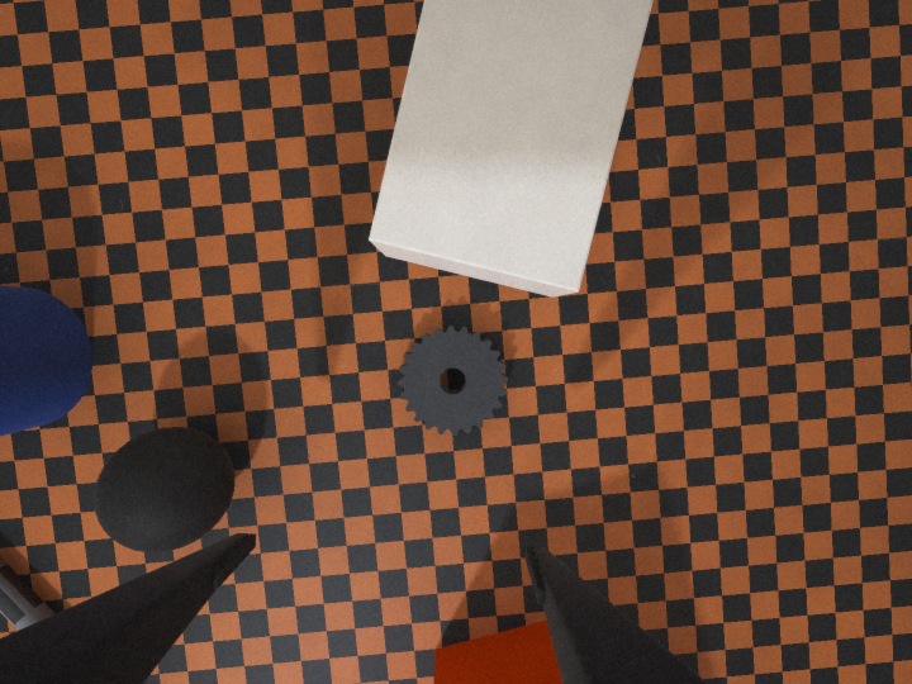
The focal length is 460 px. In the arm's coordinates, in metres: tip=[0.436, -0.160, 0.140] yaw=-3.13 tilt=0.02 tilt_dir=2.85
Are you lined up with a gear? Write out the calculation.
Gear: at (452, 402)
Spot straight below the gripper: (404, 492)
Gap right in the image ≈ 0.017 m
Gap up in the image ≈ 0.040 m
Image right, in the arm's axes = (cos(yaw), sin(yaw)) = (cos(-3.13), sin(-3.13)) = (-1.000, -0.012)
Image up, in the arm's axes = (-sin(yaw), cos(yaw)) = (0.012, -1.000)
Move = gap right · image right + gap up · image up = 0.017 · (-1.000, -0.012) + 0.040 · (0.012, -1.000) = (-0.017, -0.040) m
Target = tip + move = (0.436, -0.160) + (-0.017, -0.040) = (0.419, -0.200) m
Length of the move = √((-0.017)² + (-0.040)²) = 0.043 m
Lined up (within 0.02 m)? 0.043 ≥ 0.02, so no
